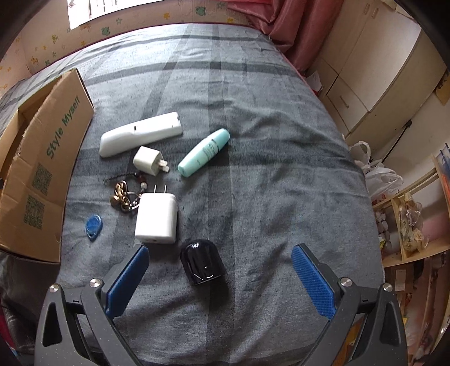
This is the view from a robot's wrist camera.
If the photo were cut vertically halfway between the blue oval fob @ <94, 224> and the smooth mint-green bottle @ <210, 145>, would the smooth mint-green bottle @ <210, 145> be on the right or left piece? Right.
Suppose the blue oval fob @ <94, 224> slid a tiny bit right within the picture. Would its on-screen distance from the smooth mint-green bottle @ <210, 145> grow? No.
